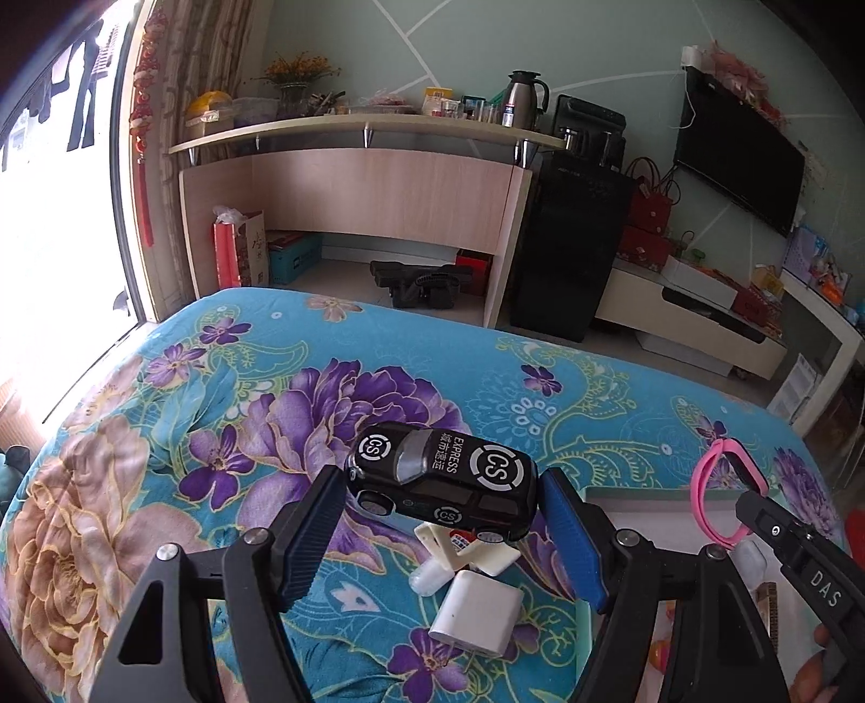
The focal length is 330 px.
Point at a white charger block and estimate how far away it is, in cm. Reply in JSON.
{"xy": [479, 619], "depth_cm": 14.3}
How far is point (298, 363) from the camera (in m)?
0.32
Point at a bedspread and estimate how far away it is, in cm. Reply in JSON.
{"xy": [162, 411], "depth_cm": 22.9}
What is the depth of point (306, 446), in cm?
24.2
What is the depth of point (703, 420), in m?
0.32
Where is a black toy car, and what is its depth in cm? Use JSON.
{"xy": [444, 487], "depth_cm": 10.4}
